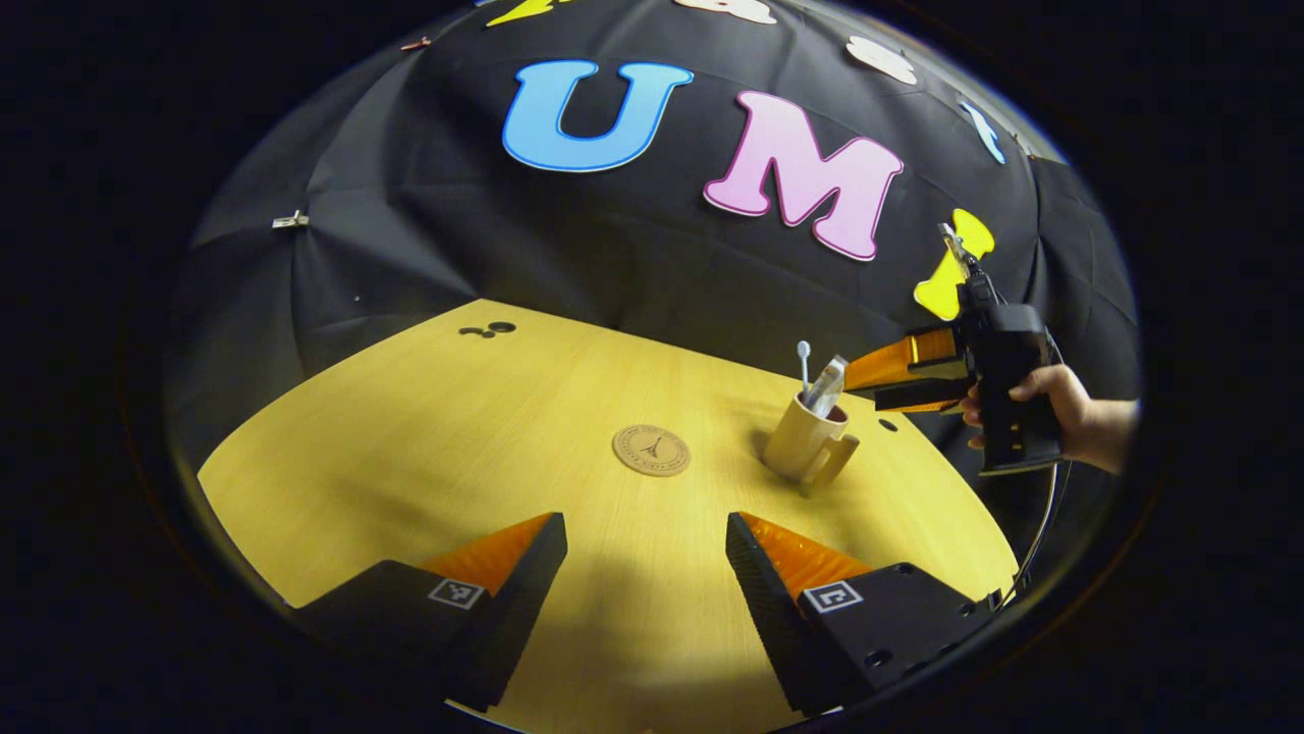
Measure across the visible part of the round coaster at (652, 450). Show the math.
Real size ~ 8.7 cm
Edge pixels: (614, 437), (688, 464)
Size in pixels = sqrt((688 - 614)**2 + (464 - 437)**2) = 79 px
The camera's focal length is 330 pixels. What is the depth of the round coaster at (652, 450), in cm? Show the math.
Distance from the camera = focal length * real size / size in pixels = 330 * 8.7 / 79 = 36.3 cm
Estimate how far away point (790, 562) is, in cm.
9.5
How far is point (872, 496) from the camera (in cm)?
34.1
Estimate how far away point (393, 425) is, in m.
0.26
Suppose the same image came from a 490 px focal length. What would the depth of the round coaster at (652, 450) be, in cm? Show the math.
Distance from the camera = focal length * real size / size in pixels = 490 * 8.7 / 79 = 54.0 cm
